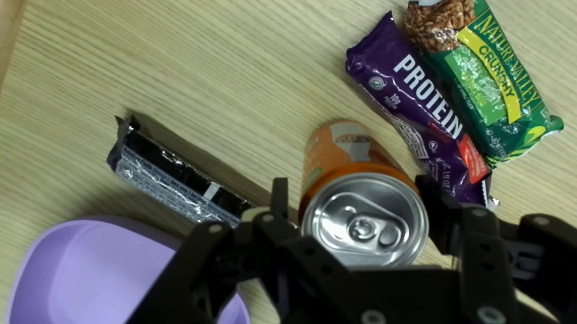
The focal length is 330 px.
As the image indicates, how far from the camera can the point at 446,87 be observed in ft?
0.669

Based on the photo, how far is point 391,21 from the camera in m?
0.201

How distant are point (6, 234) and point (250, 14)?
273mm

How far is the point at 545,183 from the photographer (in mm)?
237

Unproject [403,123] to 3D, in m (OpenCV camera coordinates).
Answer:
(0.073, -0.022, 0.215)

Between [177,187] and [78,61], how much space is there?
111 millimetres

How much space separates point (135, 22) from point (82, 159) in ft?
0.370

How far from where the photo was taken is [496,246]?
91 millimetres

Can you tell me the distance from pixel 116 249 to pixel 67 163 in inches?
3.11

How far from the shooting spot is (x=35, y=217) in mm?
270

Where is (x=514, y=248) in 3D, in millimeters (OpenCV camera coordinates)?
(77, 31, 114)

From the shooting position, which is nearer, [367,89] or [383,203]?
[383,203]

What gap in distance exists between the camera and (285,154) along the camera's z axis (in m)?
0.241

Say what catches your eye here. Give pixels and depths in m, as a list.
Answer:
- purple wrapper [417,117]: 0.199 m
- green wrapper [492,86]: 0.194 m

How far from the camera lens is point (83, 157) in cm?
25.1

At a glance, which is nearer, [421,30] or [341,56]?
[421,30]

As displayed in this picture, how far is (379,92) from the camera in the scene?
0.651ft

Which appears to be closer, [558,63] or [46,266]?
[558,63]
